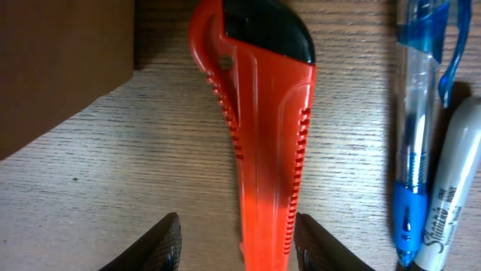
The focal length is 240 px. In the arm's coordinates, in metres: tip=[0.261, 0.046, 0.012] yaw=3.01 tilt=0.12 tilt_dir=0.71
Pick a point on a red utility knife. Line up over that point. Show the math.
Red utility knife: pixel (251, 31)
Going straight down, the gripper lands at: (240, 202)
Gap right in the picture: about 0.003 m
Gap up in the picture: about 0.068 m
Picture right, in the arm's axes = (cos(yaw), sin(yaw)) = (cos(3.01), sin(3.01)) = (-0.991, 0.131)
Picture up, in the arm's axes = (-sin(yaw), cos(yaw)) = (-0.131, -0.991)
Move = gap right * picture right + gap up * picture up = 0.003 * (-0.991, 0.131) + 0.068 * (-0.131, -0.991) = (-0.012, -0.067) m
New position = tip + move = (0.261, 0.046) + (-0.012, -0.067) = (0.249, -0.021) m
Distance to move = sqrt((-0.012)^2 + (-0.067)^2) = 0.068 m
Lined up already (within 0.02 m)? 0.068 >= 0.02, so no
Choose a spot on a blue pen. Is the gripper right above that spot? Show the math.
Blue pen: pixel (422, 13)
Going straight down, the gripper lands at: (240, 202)
Gap right in the picture: about 0.050 m
Gap up in the picture: about 0.073 m
Picture right, in the arm's axes = (cos(yaw), sin(yaw)) = (cos(3.01), sin(3.01)) = (-0.991, 0.131)
Picture up, in the arm's axes = (-sin(yaw), cos(yaw)) = (-0.131, -0.991)
Move = gap right * picture right + gap up * picture up = 0.050 * (-0.991, 0.131) + 0.073 * (-0.131, -0.991) = (-0.059, -0.066) m
New position = tip + move = (0.261, 0.046) + (-0.059, -0.066) = (0.202, -0.020) m
Distance to move = sqrt((-0.059)^2 + (-0.066)^2) = 0.089 m
Lined up (within 0.02 m)? 0.089 >= 0.02, so no
